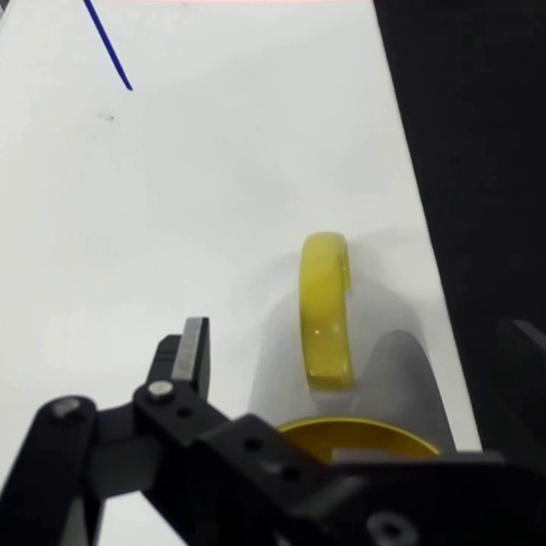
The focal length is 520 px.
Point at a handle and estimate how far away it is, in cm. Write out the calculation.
Position in the image: (324, 311)
Edge pixels: (299, 313), (346, 311)
Size in pixels = sqrt((346 - 299)^2 + (313 - 311)^2) = 47 px
True size: about 1.5 cm
Distance from the camera = focal length * true size / size in pixels = 520 * 1.5 / 47 = 16.6 cm
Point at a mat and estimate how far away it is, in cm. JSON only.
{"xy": [528, 152], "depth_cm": 20.8}
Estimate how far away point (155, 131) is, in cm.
22.8
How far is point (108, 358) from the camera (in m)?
0.292
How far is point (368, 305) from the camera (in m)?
0.251
